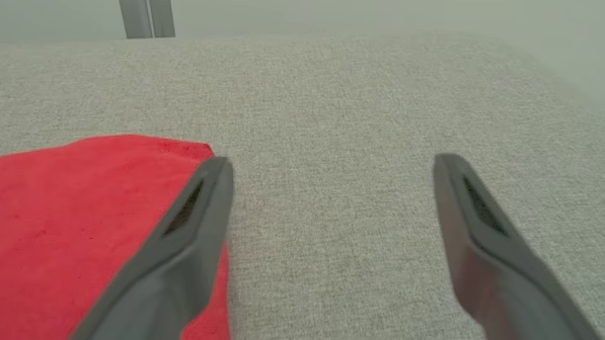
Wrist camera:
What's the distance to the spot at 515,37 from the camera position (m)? Roughly 0.832 metres
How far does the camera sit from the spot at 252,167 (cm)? Roughly 30.2 centimetres
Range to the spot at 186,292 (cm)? Roughly 8.4 centimetres
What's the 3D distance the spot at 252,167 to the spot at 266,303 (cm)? Roughly 9.4 centimetres
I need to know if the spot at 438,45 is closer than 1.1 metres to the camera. Yes
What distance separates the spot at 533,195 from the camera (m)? Roughly 0.296 metres
